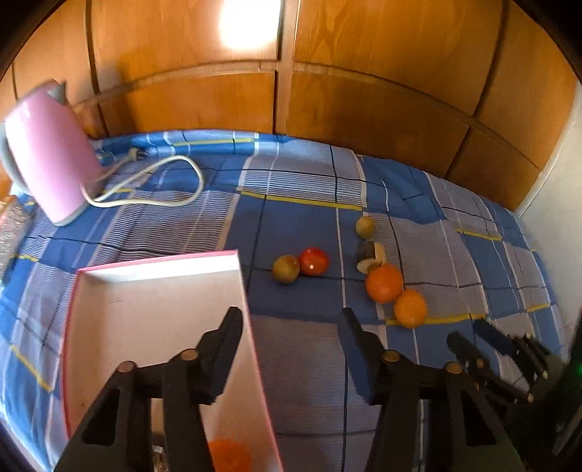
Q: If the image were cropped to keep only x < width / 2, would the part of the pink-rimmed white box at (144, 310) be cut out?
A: no
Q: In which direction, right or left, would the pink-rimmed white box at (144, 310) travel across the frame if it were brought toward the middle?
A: right
